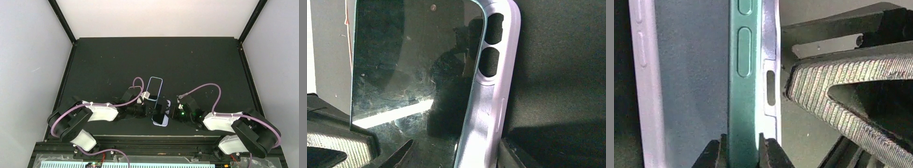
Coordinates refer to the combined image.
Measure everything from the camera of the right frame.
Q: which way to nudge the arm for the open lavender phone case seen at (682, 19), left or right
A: Left
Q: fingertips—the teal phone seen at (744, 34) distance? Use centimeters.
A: 3.9 centimeters
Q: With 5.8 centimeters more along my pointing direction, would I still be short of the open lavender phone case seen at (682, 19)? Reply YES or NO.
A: NO
